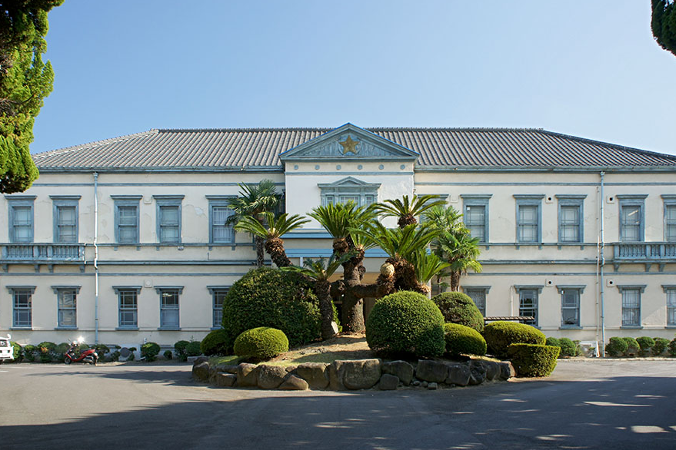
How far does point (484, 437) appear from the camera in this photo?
32.5 ft

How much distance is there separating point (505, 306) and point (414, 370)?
14.0m

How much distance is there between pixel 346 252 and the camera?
63.7 feet

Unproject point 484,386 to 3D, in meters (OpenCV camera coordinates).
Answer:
(3.75, 4.15, 16.39)

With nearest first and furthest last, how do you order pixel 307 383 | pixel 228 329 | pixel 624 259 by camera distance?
pixel 307 383 < pixel 228 329 < pixel 624 259

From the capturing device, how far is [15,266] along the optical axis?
29.3 m

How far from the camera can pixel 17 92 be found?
12.2m

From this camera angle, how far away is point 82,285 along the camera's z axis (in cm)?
2925

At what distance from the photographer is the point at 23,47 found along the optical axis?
12.1 metres

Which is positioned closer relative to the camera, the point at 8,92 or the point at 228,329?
the point at 8,92

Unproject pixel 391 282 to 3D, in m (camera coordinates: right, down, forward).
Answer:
(1.55, 1.67, 18.64)

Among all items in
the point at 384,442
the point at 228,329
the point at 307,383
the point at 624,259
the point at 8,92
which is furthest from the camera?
the point at 624,259

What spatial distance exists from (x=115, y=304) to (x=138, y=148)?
321 inches

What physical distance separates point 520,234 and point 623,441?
20586 mm

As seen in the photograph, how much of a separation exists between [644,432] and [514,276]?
19.3m

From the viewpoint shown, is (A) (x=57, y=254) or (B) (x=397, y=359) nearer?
(B) (x=397, y=359)

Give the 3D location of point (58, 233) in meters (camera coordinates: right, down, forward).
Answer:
(-12.79, 0.36, 29.52)

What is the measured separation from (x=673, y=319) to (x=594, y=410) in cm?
1954

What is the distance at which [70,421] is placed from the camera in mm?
11435

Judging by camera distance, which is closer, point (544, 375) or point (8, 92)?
point (8, 92)

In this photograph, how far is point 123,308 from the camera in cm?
2937

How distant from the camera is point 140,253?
29.5 meters

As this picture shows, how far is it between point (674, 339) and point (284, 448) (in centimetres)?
2454
